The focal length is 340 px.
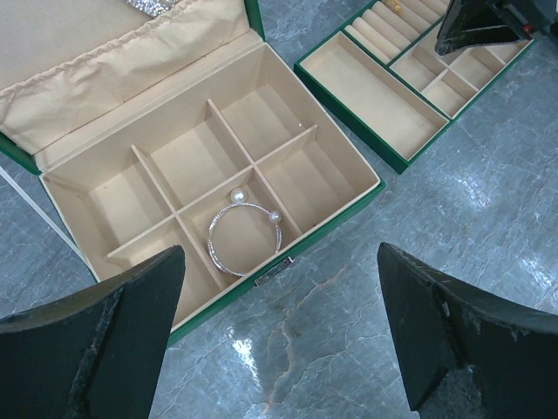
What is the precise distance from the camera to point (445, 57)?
14.30 inches

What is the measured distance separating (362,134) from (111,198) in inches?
9.96

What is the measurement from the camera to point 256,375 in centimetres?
29.2

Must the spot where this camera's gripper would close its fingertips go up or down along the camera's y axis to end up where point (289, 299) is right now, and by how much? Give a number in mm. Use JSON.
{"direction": "down", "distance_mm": 62}

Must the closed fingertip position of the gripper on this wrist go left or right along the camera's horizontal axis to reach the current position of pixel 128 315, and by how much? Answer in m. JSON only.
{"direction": "left", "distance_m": 0.043}

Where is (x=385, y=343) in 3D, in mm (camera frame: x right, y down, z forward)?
(89, 117, 299)

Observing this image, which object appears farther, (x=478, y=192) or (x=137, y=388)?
(x=478, y=192)

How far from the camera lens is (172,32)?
0.267 meters

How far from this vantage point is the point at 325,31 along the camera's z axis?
1.261 ft

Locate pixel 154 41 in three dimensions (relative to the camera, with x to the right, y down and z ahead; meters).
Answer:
(-0.101, -0.132, 0.264)

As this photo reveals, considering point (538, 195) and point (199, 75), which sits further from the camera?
point (538, 195)

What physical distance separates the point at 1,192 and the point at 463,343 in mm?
411

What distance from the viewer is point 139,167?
332 mm

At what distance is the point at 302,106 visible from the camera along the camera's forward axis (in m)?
0.315

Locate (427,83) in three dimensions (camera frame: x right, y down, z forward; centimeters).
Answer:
(15.3, -13.5, 36.1)

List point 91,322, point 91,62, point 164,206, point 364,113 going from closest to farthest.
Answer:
point 91,322
point 91,62
point 164,206
point 364,113

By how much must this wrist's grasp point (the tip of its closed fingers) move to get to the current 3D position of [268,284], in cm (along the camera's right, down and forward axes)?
(-1.3, 4.8, 16.2)

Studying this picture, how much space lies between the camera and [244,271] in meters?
0.308

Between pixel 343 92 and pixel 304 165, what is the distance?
9.3cm

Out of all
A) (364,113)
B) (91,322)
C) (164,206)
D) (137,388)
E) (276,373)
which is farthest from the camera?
(364,113)

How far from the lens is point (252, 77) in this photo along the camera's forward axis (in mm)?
335

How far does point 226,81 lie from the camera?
12.52 inches

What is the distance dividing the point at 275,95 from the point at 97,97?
0.164m

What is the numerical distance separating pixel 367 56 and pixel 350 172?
136mm

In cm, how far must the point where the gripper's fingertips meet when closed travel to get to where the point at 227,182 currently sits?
16.3

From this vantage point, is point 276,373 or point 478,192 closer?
point 276,373

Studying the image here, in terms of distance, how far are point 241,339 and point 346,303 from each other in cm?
9.9
